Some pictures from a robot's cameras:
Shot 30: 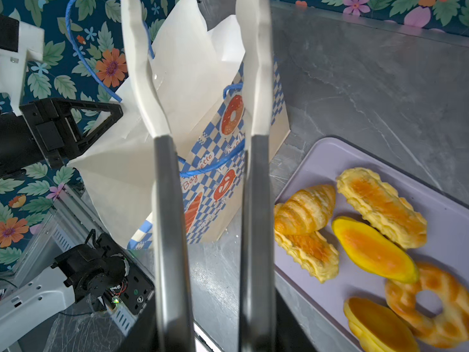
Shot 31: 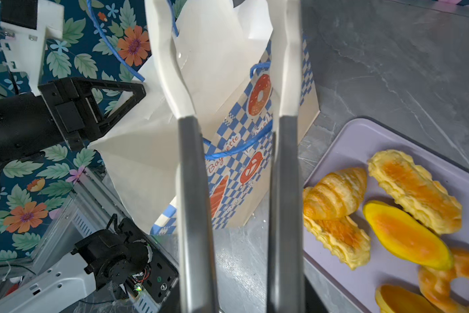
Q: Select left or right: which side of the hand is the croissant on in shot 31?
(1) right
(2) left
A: 1
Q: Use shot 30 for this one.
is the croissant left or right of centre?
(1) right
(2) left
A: 1
